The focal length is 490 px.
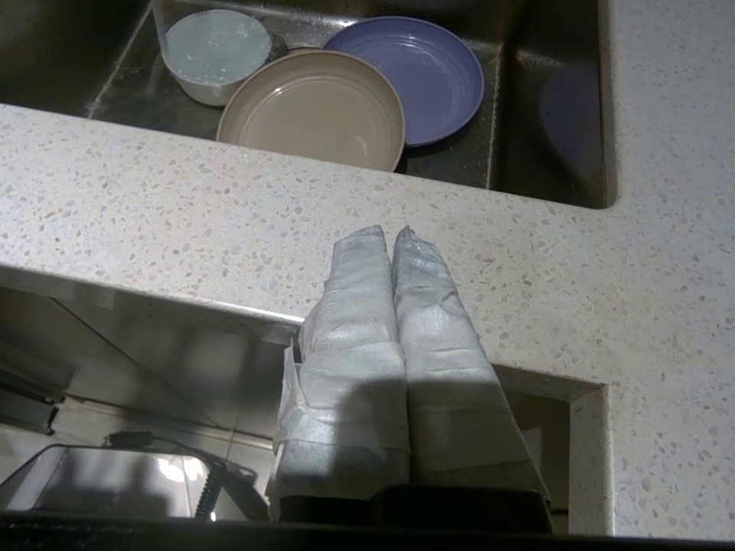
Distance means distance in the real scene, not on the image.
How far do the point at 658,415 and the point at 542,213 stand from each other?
112 mm

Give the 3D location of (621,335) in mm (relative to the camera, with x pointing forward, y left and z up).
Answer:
(244, -122, -29)

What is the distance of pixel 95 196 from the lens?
0.255 m

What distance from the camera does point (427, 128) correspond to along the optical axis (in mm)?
558

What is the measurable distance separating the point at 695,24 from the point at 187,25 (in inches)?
19.67

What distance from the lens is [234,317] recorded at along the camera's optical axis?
24.1 cm

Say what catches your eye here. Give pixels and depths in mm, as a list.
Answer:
- small white bowl (217,53): 553 mm
- lavender plate (416,77): 594 mm
- beige plate (313,119): 528 mm
- counter (690,229): 273 mm

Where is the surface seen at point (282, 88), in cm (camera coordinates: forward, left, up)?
(53.2, 9.3, 20.4)

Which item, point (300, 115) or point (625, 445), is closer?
point (625, 445)

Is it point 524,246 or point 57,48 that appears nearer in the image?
point 524,246

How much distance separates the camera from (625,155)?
294 mm

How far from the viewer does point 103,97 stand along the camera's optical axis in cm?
57.0

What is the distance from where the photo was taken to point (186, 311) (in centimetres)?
24.4

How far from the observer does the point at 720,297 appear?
0.841ft

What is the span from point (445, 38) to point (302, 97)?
0.206m

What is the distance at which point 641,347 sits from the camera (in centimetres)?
24.2
